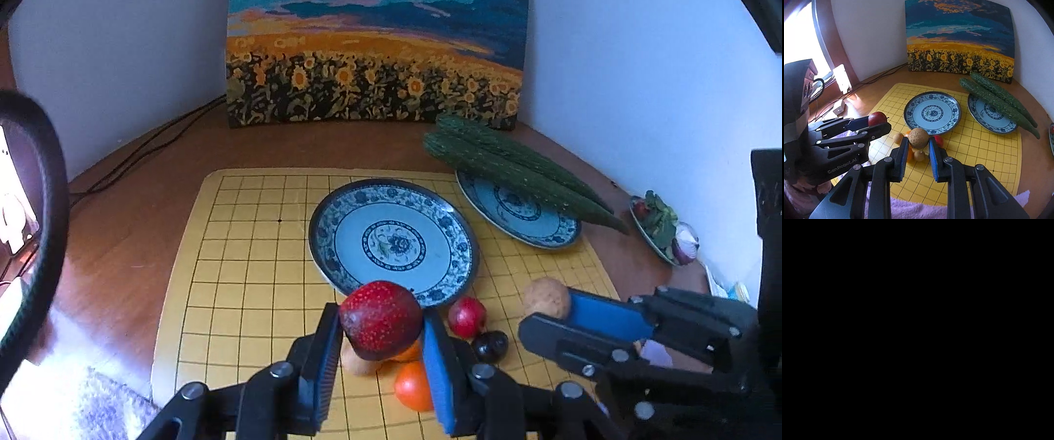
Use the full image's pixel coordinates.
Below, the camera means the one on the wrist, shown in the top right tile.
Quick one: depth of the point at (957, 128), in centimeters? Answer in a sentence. The estimated depth of the point at (957, 128) from the camera is 23.3 centimeters.
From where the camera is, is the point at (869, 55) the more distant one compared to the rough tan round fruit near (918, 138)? yes
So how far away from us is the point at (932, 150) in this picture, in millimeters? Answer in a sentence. The range from the camera to the point at (932, 150) is 92 millimeters.
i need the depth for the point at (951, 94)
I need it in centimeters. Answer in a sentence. From the lens, the point at (951, 94) is about 31.5 centimeters away.
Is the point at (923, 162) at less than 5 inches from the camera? no
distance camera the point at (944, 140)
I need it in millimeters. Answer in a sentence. In this image, the depth of the point at (944, 140) is roughly 220 millimeters.
